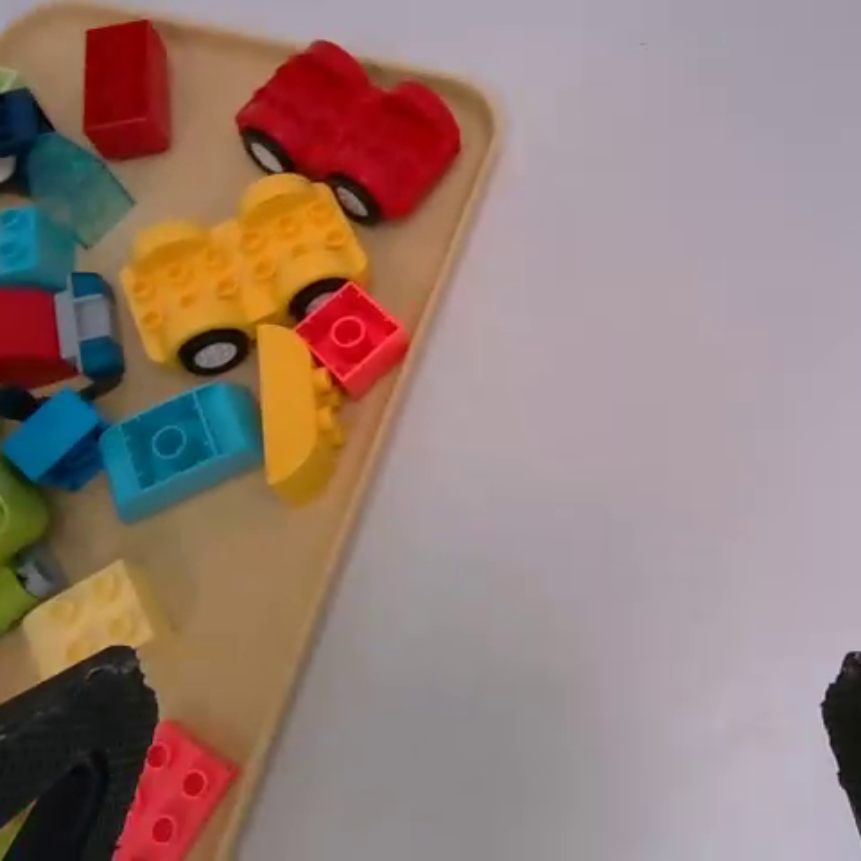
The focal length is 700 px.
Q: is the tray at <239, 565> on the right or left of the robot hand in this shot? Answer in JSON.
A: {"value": "left"}
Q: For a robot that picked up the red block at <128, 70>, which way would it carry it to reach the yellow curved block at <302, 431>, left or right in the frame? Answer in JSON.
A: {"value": "right"}
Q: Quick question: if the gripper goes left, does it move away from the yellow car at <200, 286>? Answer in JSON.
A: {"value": false}
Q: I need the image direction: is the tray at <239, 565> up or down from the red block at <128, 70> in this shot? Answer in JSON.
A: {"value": "down"}
